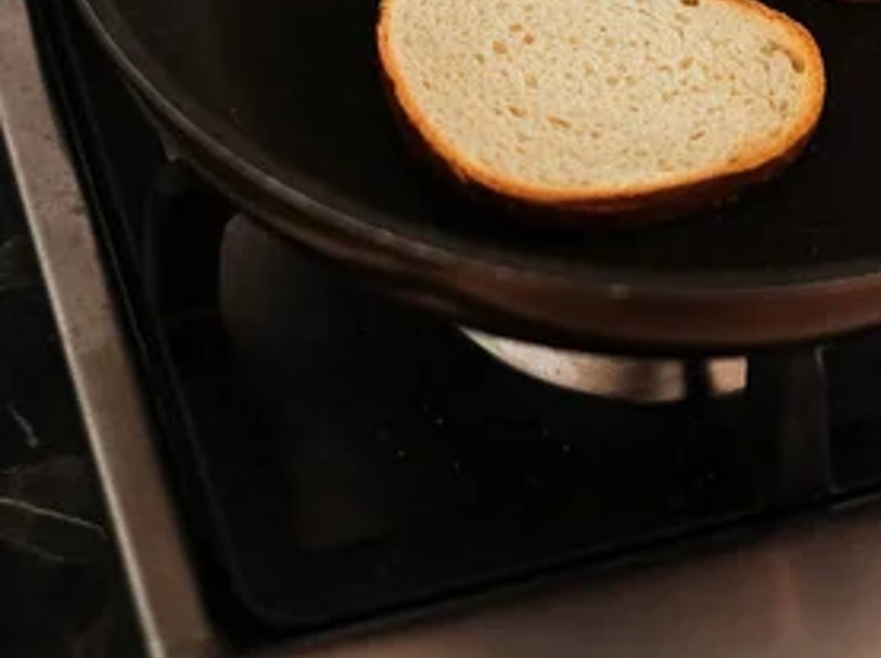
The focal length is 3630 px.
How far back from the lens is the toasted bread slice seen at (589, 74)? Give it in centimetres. Roughly 82.3 cm from the viewpoint.
